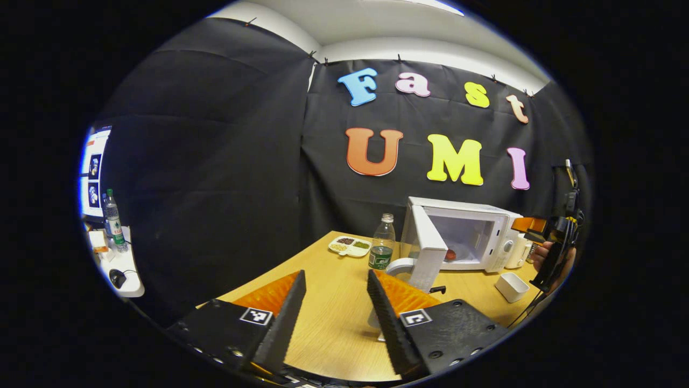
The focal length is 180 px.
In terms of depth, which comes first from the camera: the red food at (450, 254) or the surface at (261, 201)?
The red food at (450, 254)
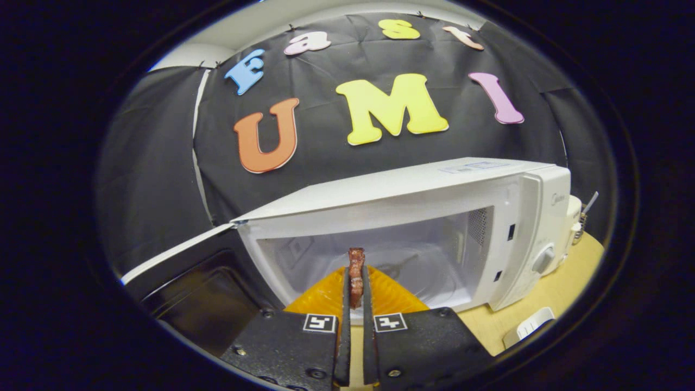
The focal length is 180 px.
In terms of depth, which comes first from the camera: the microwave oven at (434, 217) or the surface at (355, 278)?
The surface at (355, 278)
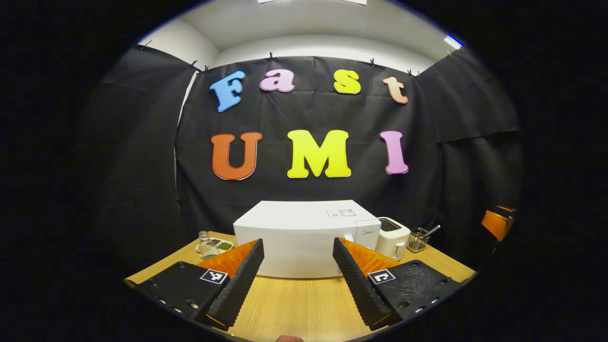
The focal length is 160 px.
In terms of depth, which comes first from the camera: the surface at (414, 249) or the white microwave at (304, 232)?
The white microwave at (304, 232)
